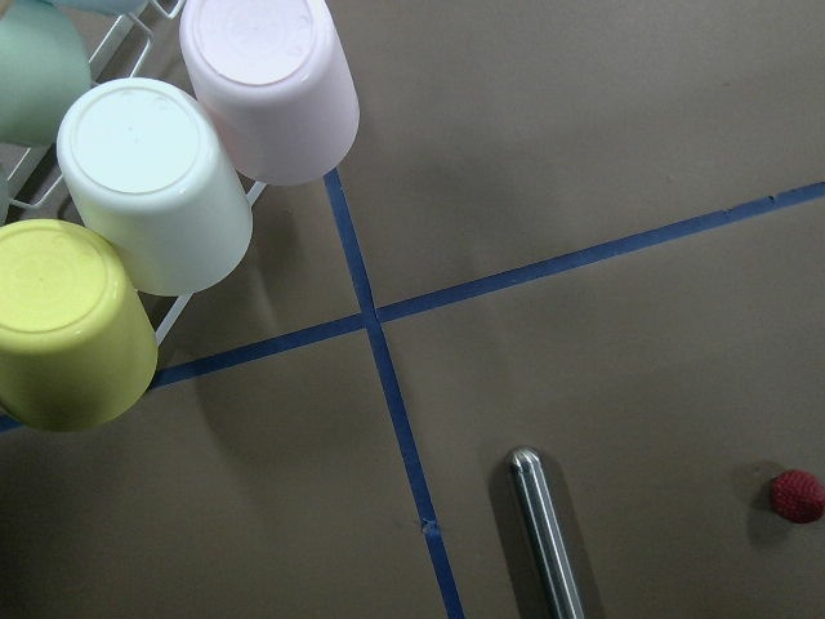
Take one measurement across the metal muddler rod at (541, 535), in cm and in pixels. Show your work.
Actual size ≈ 1.9 cm
Edge pixels: (530, 539), (561, 530)
Size in the image = sqrt((561 - 530)^2 + (539 - 530)^2) = 32 px
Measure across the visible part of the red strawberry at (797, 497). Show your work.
Actual size ≈ 3.0 cm
Edge pixels: (797, 470), (797, 522)
Size in the image = 522 - 470 = 52 px
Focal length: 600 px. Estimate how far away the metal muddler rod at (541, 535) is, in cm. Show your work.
Distance from the camera = focal length * actual size / size in the image = 600 * 1.9 / 32 = 35.6 cm
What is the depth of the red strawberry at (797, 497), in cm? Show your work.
Distance from the camera = focal length * actual size / size in the image = 600 * 3.0 / 52 = 34.6 cm
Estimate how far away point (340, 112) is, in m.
0.263
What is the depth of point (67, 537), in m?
0.367
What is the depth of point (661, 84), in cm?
37.8
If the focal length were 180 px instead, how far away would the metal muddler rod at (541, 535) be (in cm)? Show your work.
Distance from the camera = focal length * actual size / size in the image = 180 * 1.9 / 32 = 10.7 cm
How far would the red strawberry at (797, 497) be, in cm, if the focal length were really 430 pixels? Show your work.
Distance from the camera = focal length * actual size / size in the image = 430 * 3.0 / 52 = 24.8 cm
